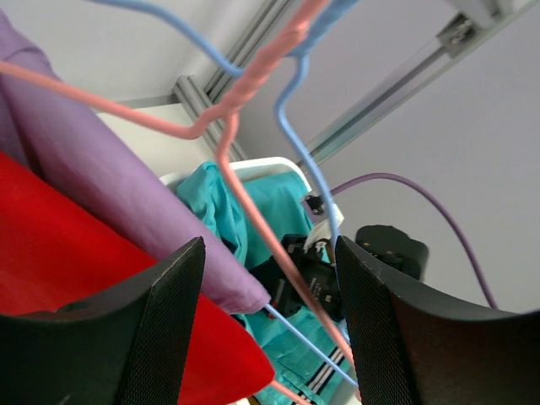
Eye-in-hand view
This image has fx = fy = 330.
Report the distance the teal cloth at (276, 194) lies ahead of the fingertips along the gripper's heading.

9.3 in

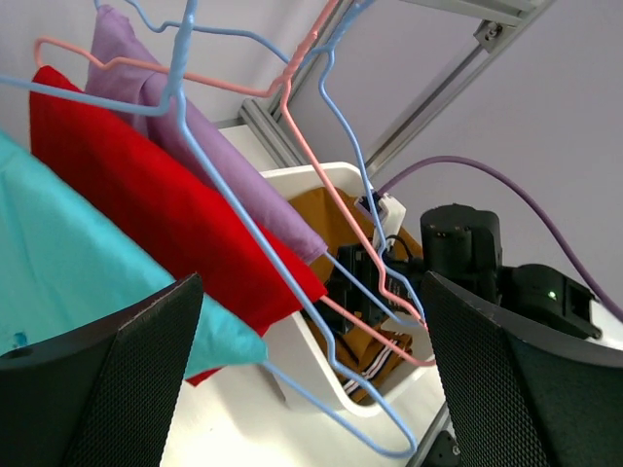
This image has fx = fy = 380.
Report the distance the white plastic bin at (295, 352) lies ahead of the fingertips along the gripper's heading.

4.2 in

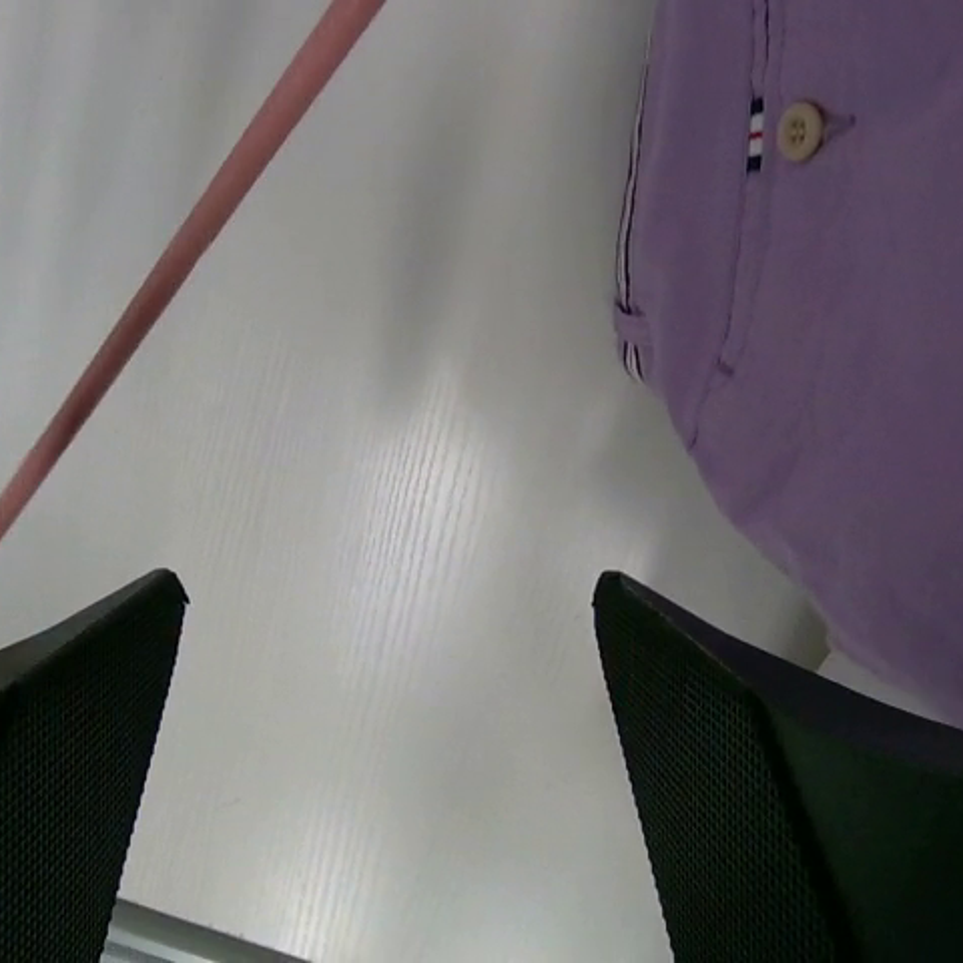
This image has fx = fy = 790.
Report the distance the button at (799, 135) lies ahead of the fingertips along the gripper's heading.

4.9 in

